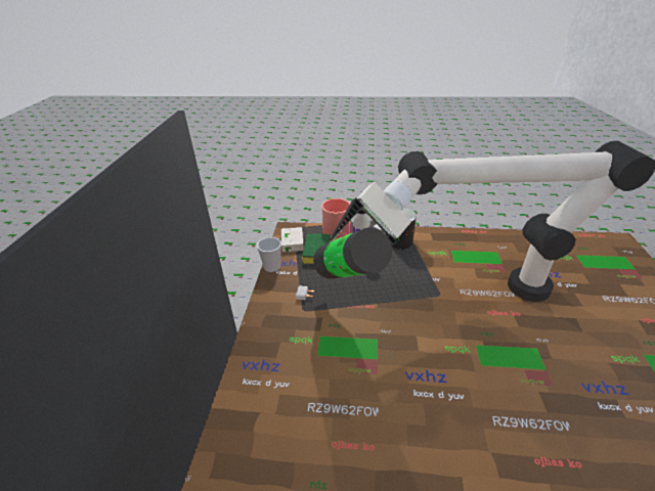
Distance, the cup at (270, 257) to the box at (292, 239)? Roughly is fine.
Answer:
roughly 140 mm
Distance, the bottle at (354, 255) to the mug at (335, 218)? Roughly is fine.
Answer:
roughly 466 mm
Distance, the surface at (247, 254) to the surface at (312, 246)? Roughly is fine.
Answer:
roughly 1423 mm
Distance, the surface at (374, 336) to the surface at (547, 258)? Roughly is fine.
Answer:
roughly 451 mm
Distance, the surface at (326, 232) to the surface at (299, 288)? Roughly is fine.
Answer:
roughly 257 mm
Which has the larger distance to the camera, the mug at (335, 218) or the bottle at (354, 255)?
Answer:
The mug is farther.
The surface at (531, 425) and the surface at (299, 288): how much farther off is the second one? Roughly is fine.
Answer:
Just about 297 mm.
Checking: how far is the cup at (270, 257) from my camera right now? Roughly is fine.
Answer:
Roughly 1096 mm.
